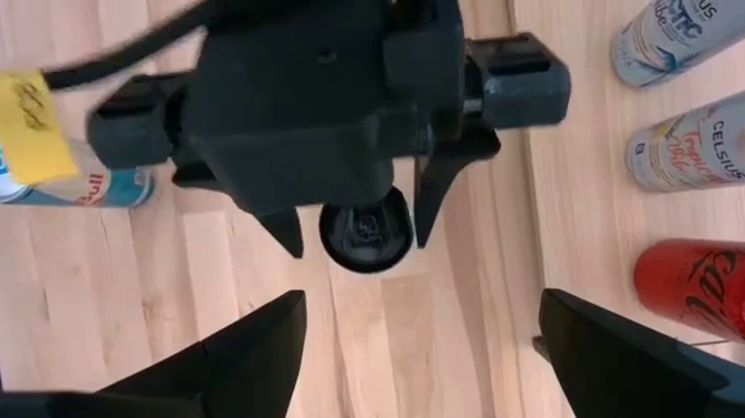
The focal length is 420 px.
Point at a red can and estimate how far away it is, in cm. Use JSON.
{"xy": [721, 286], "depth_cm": 25.1}
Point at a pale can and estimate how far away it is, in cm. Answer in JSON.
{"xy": [730, 145], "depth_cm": 23.6}
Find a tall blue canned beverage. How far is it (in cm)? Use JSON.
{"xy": [100, 187], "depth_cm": 31.2}
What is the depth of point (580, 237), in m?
0.347
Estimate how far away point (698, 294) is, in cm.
26.9
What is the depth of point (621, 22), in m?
0.339
